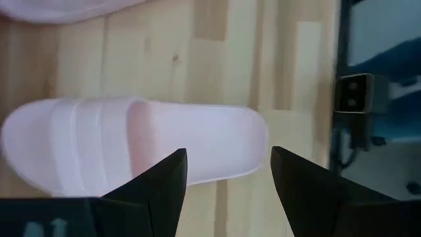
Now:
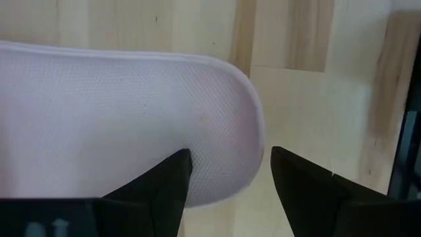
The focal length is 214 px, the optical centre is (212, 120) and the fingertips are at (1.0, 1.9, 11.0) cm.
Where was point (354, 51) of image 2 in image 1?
[302, 101]
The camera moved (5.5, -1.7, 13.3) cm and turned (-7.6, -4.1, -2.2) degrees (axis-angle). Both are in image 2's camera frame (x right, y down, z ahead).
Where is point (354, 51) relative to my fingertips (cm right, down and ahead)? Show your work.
In image 1: (302, 101)
Lens distortion: small
Corrected for the turn = (302, 101) rotated by (7.6, 4.1, 2.2) degrees = (324, 75)
Disparity in x = 324 - 354 = -30 px
Pixels from centre = 324 - 212 = 112 px
Depth = (focal length * move right - pixels from centre * move ahead) / disparity = (214 * 5.5 - 112 * 13.3) / (-30) = (1177 - 1489.6) / (-30) = -312.6 / (-30) = 10.4 cm
Right of the camera ~ 7.1 cm
Down from the camera ~ -3.4 cm
Offset = (right, down, depth) - fingertips = (7.1, -3.4, 10.4) - (1.0, 1.9, 11.0) = (6.1, -5.3, -0.6) cm
Between the fingers? no
